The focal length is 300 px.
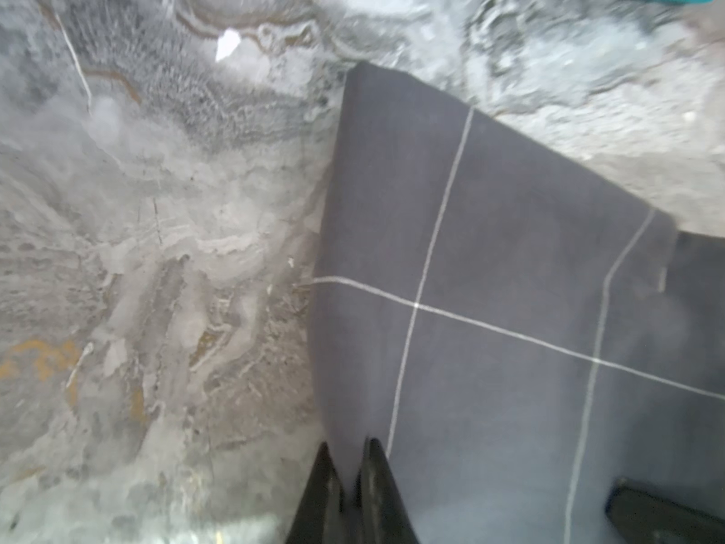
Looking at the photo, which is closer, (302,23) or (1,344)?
(1,344)

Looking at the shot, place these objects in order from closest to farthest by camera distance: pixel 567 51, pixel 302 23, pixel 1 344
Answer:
1. pixel 1 344
2. pixel 302 23
3. pixel 567 51

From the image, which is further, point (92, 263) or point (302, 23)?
point (302, 23)

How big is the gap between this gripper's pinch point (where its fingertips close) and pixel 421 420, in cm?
3.5

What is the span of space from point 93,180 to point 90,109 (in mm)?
23

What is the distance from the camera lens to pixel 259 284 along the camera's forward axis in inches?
4.36

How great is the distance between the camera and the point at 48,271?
3.70 inches

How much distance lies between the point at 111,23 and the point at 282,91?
0.059 meters

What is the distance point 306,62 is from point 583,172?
0.425 ft

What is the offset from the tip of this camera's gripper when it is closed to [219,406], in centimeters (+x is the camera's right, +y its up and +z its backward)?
(-4.7, 0.7, -1.1)

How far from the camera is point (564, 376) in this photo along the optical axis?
0.127 meters

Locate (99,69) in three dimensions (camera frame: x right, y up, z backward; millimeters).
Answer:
(-89, 64, -100)

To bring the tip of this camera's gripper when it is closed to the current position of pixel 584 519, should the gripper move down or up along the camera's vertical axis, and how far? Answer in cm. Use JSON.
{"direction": "down", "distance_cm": 4.5}

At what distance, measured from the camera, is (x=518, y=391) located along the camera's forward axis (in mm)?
123

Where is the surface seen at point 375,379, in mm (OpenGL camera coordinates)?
(5, -38, -114)

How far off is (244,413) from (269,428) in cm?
1.1

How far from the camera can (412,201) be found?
12.1 centimetres

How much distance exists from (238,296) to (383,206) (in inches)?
2.46

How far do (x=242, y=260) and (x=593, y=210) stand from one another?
154 mm

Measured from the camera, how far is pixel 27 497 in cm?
9.0

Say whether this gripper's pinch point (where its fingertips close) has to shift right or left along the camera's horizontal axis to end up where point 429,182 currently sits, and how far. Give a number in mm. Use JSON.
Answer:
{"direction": "right", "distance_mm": 30}

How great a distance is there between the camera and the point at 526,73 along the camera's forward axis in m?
0.144

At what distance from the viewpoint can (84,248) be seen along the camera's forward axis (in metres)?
0.097

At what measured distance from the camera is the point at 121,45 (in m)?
0.102

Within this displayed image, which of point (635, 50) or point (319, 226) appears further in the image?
point (635, 50)

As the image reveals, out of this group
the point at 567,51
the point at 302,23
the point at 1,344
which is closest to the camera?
the point at 1,344

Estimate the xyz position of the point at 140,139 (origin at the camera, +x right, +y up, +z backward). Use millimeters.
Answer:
(-77, 43, -102)
